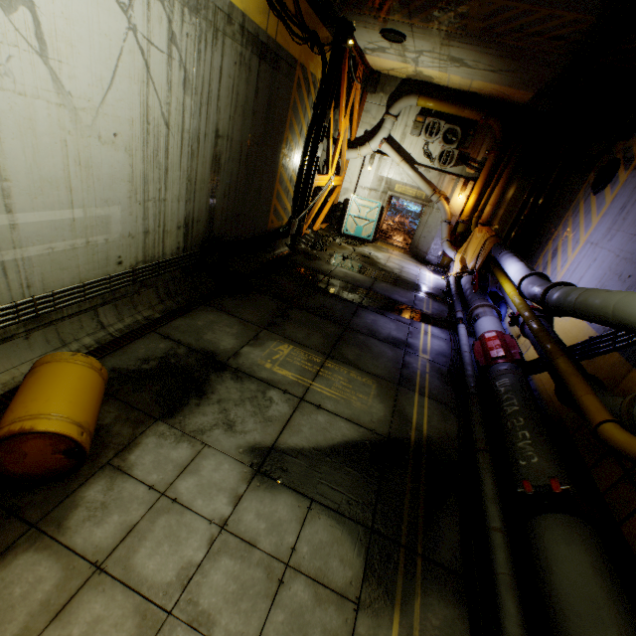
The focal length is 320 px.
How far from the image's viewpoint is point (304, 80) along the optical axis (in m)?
8.85

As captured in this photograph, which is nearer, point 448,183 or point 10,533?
point 10,533

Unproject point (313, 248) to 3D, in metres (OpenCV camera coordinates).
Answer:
(-0.18, -2.81, 12.93)

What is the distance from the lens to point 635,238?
234 inches

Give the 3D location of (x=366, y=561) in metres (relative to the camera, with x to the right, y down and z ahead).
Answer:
(0.51, 2.58, 3.37)

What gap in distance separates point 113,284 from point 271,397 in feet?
10.7

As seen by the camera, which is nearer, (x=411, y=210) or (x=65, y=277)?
(x=65, y=277)

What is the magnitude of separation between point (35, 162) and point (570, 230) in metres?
11.2

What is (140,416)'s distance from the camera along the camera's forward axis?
13.7 ft

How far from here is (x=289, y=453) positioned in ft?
14.0

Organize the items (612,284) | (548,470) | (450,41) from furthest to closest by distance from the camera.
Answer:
1. (450,41)
2. (612,284)
3. (548,470)

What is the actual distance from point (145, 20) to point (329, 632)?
24.1 ft

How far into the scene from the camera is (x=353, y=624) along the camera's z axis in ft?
9.47

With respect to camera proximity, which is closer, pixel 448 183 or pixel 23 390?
pixel 23 390

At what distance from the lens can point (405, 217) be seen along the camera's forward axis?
28.5m

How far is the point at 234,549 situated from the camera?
3.16 metres

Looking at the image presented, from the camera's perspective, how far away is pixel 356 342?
7.32 meters

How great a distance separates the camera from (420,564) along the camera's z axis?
11.4 feet

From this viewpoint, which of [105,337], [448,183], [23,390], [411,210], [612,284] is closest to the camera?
[23,390]

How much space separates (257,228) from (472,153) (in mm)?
11048

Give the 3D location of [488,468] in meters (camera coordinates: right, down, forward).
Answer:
(2.43, 2.15, 4.54)

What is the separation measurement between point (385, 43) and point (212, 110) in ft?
27.2

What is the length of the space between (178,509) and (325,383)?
9.90 feet
